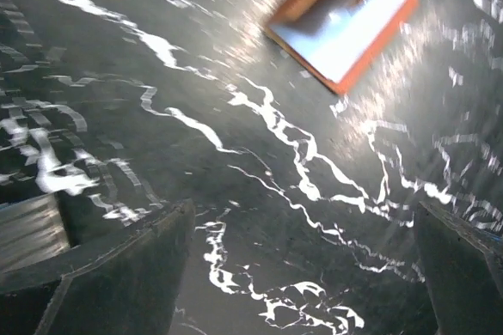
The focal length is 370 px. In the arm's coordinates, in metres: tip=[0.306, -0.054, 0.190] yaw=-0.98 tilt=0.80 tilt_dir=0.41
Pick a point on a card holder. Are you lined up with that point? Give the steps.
Card holder: at (315, 24)
Spot straight below the gripper: (269, 169)
Error right in the picture: about 0.037 m
Error up in the picture: about 0.116 m
Picture right, in the arm's axes = (cos(yaw), sin(yaw)) = (cos(-0.98), sin(-0.98)) = (0.557, -0.830)
Picture up, in the arm's axes = (-sin(yaw), cos(yaw)) = (0.830, 0.557)
Move = error right * picture right + error up * picture up = 0.037 * (0.557, -0.830) + 0.116 * (0.830, 0.557) = (0.117, 0.034) m
Target = tip + move = (0.306, -0.054) + (0.117, 0.034) = (0.423, -0.020) m
Length of the move = sqrt(0.117^2 + 0.034^2) = 0.122 m
Lined up (within 0.02 m)? 0.122 >= 0.02, so no
